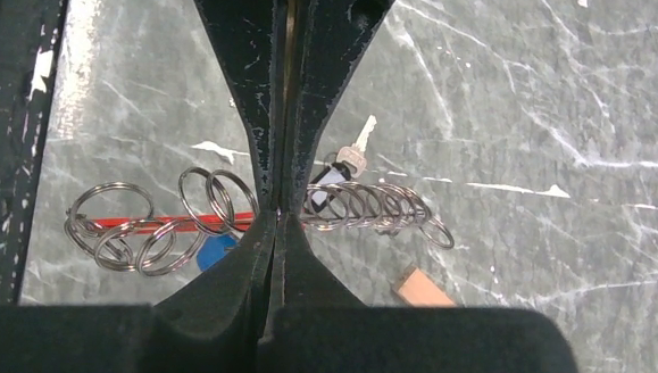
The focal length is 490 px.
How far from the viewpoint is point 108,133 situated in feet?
1.140

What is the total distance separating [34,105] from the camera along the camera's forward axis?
0.333 m

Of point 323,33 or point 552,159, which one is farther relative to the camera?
point 552,159

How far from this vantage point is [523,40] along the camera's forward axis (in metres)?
0.440

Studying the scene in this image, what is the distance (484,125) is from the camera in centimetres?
42.9

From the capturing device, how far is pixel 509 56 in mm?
437

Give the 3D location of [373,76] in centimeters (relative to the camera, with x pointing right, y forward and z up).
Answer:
(3.6, 40.3, 9.0)

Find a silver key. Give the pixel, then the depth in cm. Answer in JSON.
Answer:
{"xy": [359, 142], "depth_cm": 39.8}

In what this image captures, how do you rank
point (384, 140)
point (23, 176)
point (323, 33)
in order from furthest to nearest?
point (384, 140) → point (23, 176) → point (323, 33)

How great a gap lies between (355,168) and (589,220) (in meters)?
0.223

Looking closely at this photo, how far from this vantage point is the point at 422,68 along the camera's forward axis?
414mm

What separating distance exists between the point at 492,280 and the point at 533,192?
8.4 cm

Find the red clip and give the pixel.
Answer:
[121, 222]

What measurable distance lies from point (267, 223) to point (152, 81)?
26.9 cm

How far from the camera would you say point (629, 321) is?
465mm

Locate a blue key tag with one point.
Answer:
(215, 248)

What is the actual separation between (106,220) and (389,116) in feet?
0.761

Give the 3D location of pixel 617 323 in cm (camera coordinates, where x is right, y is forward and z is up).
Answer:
(25.6, 46.1, -12.1)

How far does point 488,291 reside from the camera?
42.7 cm

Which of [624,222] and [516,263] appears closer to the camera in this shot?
[516,263]
